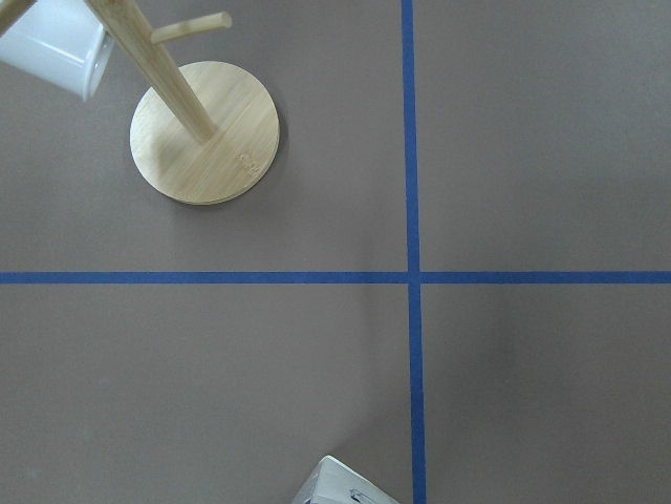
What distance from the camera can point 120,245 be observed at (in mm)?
413

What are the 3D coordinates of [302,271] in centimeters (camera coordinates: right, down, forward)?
(-2.8, 1.4, 40.2)

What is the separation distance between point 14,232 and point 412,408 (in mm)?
367

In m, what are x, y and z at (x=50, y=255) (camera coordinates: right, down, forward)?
(-0.243, 0.001, 0.414)

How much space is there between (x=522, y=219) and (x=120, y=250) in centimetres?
33.6

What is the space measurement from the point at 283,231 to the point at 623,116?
303 millimetres

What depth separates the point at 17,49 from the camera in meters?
0.284

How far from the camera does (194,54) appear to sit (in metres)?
0.441

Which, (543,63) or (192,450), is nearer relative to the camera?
(192,450)

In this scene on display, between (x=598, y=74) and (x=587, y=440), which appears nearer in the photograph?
(x=587, y=440)

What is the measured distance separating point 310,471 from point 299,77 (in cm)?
32.9

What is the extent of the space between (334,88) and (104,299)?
0.872ft

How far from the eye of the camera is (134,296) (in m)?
0.405

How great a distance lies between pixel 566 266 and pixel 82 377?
402mm

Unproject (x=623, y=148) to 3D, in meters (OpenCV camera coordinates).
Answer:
(0.240, -0.089, 0.406)

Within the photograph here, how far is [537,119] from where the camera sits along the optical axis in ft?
1.358

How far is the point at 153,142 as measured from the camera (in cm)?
41.5

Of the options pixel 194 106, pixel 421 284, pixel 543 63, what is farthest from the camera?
pixel 543 63

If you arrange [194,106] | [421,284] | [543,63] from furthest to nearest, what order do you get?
1. [543,63]
2. [421,284]
3. [194,106]

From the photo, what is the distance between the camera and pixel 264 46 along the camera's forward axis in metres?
0.438

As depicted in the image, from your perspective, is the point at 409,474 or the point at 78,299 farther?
the point at 78,299

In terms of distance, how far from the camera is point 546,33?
42.7 centimetres

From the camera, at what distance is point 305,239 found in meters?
0.406
